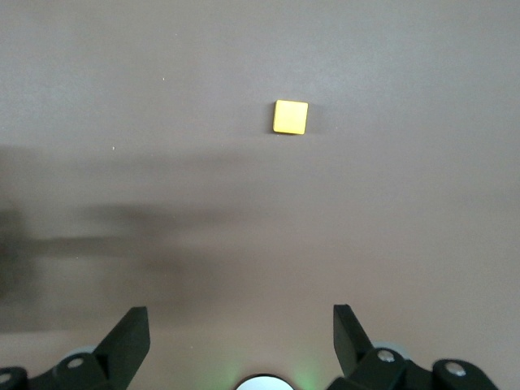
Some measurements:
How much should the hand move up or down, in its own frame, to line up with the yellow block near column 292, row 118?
Up: 5.8in
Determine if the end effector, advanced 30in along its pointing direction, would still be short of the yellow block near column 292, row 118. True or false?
False
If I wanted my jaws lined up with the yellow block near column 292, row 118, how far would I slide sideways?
Right: 2.5in
